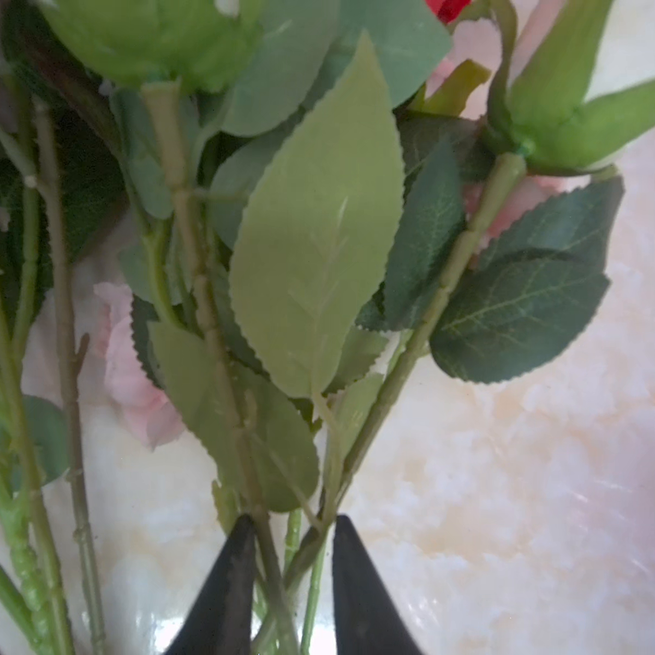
Which half of the picture would contain the pink peony located at (153, 419), right or left, after a flip that keeps the top and bottom edges where they are? Answer: Right
After exchanging the positions of the pink peony located at (153, 419) and the stem located at (160, 94), would the camera see the stem located at (160, 94) as the nearer of the two? Answer: No
To group a napkin with the pink peony located at (153, 419), which side of the photo, right or left, should it be placed on? Answer: Left
